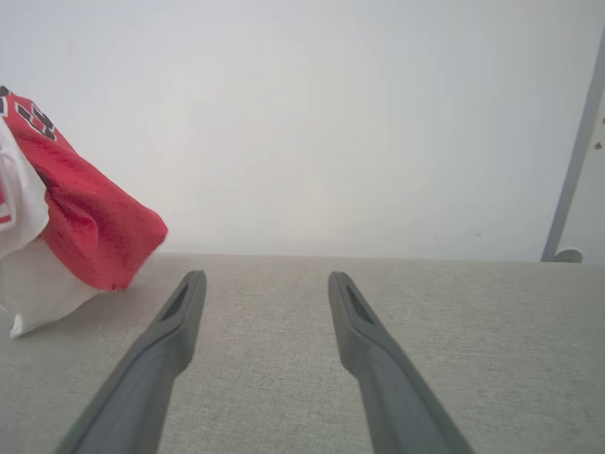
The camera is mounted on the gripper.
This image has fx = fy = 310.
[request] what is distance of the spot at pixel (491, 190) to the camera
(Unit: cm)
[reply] ~50.8 centimeters
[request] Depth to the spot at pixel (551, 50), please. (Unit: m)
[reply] ~0.424 meters
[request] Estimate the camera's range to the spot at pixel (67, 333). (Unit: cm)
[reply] ~29.7 centimeters
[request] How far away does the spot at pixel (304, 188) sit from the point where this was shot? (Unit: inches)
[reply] ~21.0 inches
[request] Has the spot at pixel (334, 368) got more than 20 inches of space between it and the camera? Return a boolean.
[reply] false
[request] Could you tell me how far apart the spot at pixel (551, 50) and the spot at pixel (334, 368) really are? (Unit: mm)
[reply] ~483 millimeters
